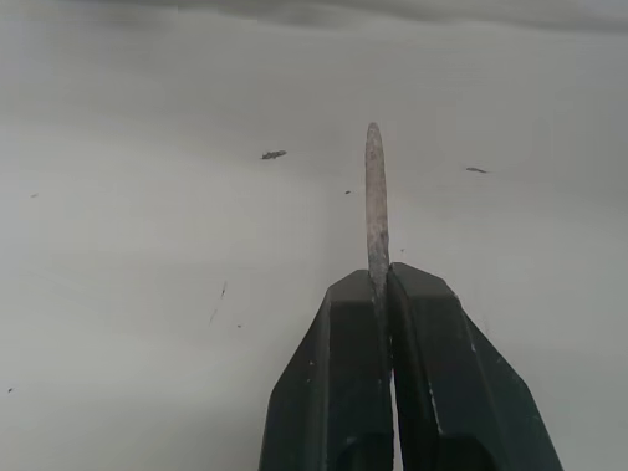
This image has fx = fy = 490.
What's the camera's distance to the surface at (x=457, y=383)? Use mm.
62 millimetres
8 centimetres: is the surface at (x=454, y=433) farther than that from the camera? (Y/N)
N
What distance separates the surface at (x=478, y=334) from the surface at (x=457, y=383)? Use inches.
0.5 inches
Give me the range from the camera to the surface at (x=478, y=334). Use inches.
2.8 inches
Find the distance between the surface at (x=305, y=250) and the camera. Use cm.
13.6 centimetres
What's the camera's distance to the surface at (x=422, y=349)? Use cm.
6.6 centimetres
